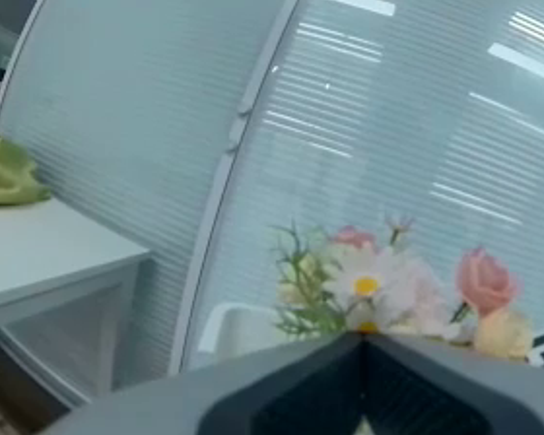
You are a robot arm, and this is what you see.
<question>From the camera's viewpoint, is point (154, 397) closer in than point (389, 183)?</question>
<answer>yes</answer>
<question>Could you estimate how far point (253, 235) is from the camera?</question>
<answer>approx. 75.0 cm</answer>
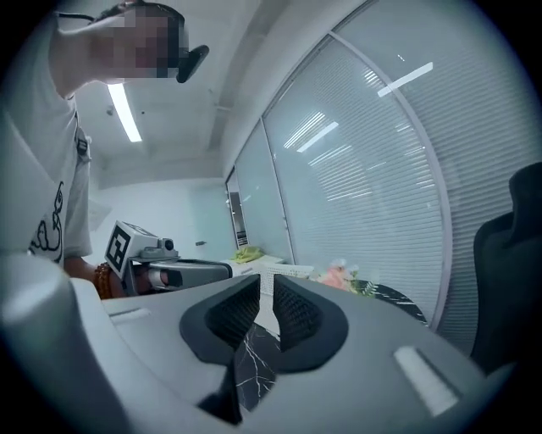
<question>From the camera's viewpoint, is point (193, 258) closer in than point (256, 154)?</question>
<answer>no</answer>
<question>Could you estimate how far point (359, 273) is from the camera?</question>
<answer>approx. 66.1 cm</answer>
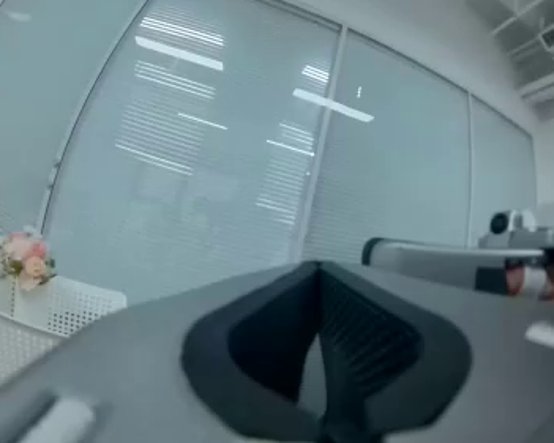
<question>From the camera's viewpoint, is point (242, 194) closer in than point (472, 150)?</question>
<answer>yes</answer>
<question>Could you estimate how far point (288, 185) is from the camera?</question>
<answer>approx. 105.3 cm</answer>
